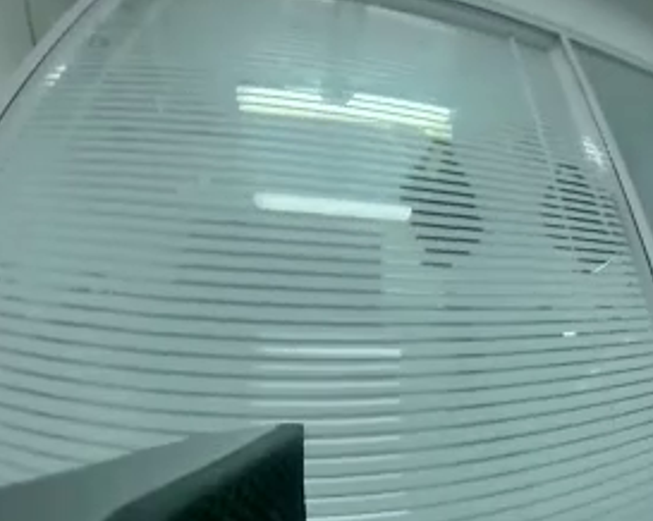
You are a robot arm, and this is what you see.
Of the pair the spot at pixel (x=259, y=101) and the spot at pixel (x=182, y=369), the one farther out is the spot at pixel (x=259, y=101).
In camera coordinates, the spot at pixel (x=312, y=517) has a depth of 40.5 centimetres.
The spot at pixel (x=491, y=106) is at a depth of 72.2 centimetres.
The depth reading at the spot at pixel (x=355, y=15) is 85.2 centimetres.
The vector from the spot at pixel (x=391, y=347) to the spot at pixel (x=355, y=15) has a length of 82.5 centimetres.
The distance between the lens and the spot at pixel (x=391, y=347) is 49.3 centimetres.
